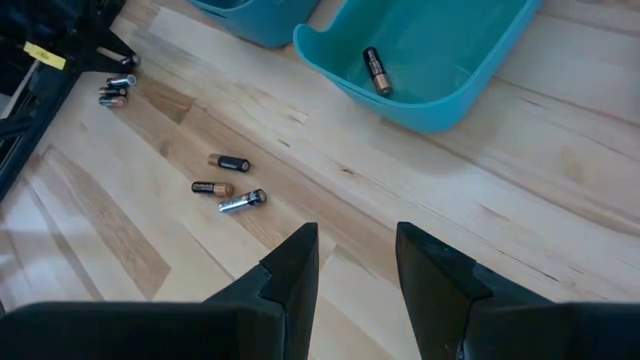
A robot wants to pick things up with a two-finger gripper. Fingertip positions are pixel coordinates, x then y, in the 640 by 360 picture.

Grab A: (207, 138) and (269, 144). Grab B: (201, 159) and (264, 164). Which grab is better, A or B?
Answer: B

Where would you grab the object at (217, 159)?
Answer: [[201, 162], [262, 165]]

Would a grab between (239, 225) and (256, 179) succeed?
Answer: Yes

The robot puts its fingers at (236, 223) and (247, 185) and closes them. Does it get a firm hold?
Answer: Yes

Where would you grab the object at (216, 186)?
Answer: [[224, 231], [252, 176]]

